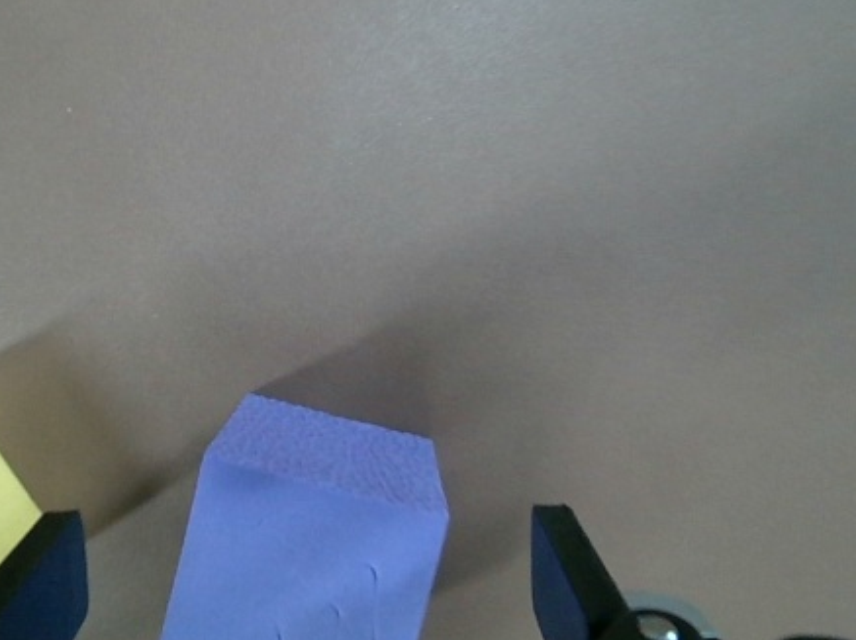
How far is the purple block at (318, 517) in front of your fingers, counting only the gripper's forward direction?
1.5 cm

